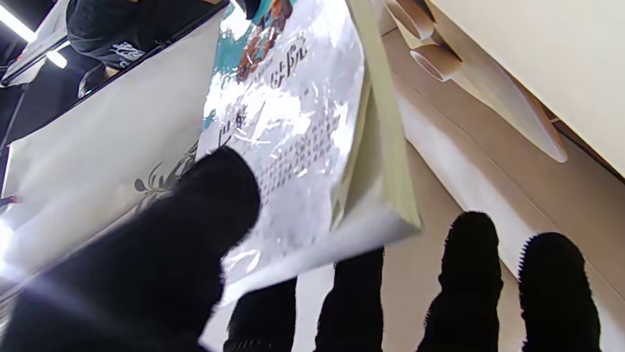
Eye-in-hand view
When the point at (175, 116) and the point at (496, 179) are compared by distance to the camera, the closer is the point at (496, 179).
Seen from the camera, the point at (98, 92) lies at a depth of 101.3 cm.
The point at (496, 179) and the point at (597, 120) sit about 13.4 cm from each other.
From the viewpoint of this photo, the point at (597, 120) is 40.2 cm away.
